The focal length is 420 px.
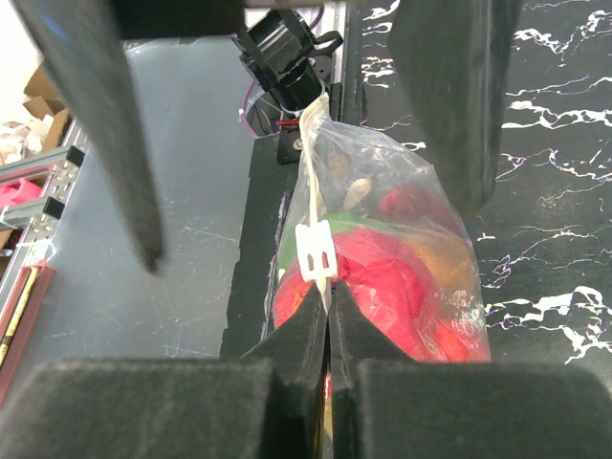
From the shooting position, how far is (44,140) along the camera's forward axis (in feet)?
6.925

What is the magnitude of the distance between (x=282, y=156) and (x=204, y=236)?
14.7 cm

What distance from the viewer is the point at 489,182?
4.08 inches

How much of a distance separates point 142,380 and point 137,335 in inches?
21.35

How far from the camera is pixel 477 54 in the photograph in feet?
0.314

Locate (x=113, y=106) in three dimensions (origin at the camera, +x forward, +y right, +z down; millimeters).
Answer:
(83, -37, -24)

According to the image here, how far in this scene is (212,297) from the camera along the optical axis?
498mm

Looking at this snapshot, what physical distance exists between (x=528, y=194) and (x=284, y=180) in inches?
11.20

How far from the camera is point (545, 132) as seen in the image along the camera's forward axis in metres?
0.403

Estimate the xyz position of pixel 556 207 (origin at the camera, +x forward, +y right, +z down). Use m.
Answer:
(0.366, 0.231, -0.020)

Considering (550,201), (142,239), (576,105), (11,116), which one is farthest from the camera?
(11,116)

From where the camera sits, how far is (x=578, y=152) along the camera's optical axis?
0.379m

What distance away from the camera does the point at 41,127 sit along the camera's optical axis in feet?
7.010

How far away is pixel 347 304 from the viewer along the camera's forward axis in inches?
4.48

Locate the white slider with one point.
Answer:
[316,251]

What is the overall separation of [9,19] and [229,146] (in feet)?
7.929

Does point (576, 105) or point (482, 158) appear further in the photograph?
point (576, 105)

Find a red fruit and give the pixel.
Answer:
[378, 276]

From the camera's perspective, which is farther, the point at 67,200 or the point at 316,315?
the point at 67,200
